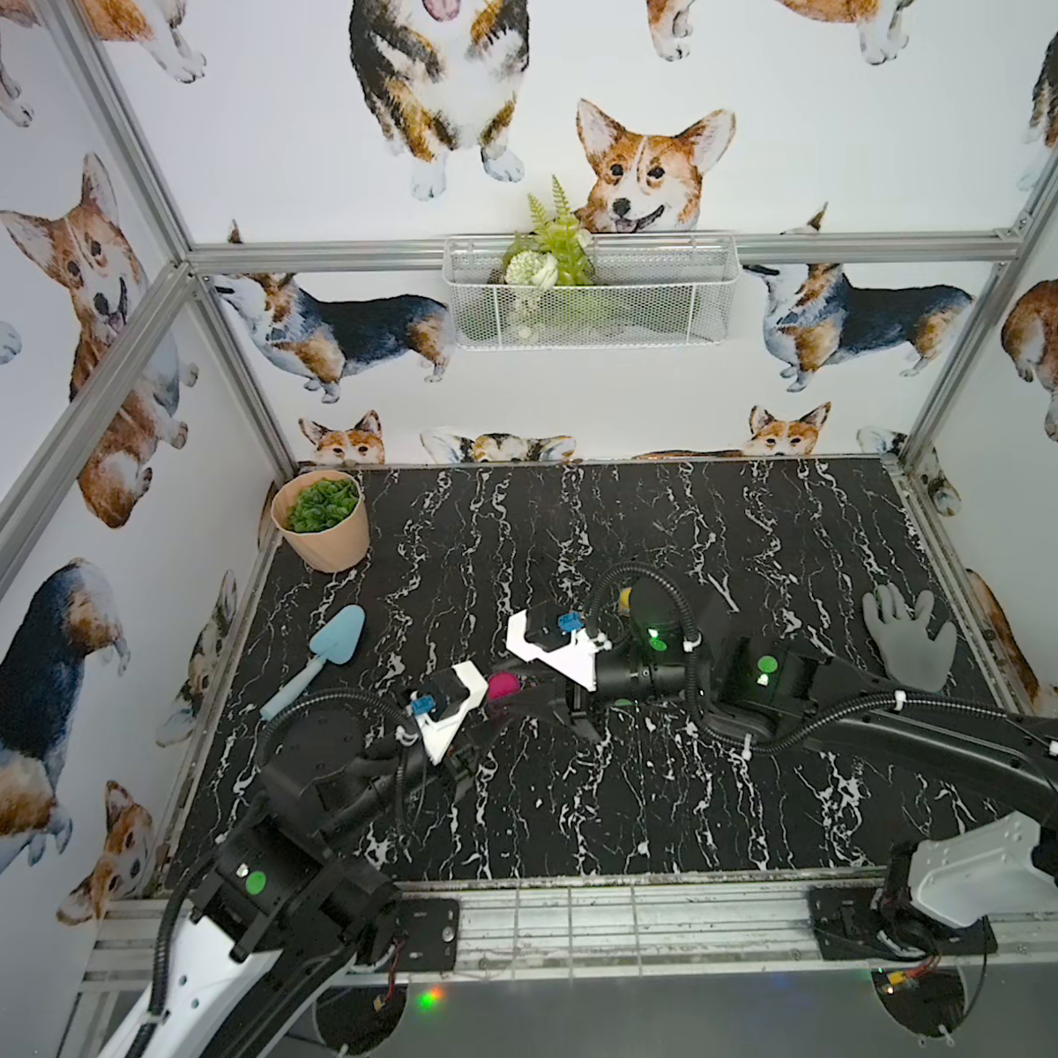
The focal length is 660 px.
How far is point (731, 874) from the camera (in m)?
0.806
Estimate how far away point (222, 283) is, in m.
0.987
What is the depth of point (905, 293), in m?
1.020
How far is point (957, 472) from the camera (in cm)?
119.8
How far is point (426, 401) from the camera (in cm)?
116.7
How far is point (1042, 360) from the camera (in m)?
0.950
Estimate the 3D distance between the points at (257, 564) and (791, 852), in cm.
95.4
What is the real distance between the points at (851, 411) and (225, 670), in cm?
115.0
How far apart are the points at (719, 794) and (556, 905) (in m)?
0.245
